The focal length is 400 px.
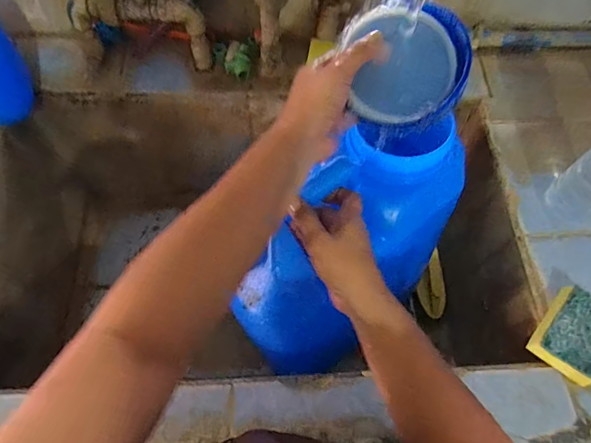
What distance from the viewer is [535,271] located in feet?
1.733

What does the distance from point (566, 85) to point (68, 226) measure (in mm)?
924

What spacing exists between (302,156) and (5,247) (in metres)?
0.522

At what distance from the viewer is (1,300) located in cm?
60.1

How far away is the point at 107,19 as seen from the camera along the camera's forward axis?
23.31 inches

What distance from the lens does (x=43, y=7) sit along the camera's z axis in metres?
0.636

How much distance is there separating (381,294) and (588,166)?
355 millimetres

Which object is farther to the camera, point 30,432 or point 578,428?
point 578,428

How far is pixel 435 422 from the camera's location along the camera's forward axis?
312 mm

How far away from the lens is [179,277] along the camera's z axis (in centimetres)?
29.4

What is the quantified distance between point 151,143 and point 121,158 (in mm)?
65

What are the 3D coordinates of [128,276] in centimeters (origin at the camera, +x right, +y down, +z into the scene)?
(-11.6, 3.9, 28.4)

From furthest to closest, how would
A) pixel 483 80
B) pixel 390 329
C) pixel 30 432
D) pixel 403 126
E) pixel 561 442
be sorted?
pixel 483 80, pixel 561 442, pixel 403 126, pixel 390 329, pixel 30 432

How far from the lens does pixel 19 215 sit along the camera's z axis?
0.646 m

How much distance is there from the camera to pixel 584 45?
0.712 metres

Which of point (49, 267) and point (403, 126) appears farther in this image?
point (49, 267)

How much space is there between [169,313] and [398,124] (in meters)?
0.256

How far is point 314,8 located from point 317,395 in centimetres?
56.5

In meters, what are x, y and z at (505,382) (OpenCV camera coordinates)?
(0.243, 0.187, 0.454)

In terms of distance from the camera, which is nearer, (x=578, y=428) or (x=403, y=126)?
(x=403, y=126)

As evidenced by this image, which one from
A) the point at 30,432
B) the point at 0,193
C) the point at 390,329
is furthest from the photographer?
the point at 0,193

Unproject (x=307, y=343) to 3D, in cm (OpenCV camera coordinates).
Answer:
(1.5, 14.5, 47.4)

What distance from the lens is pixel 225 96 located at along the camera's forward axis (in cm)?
65.9
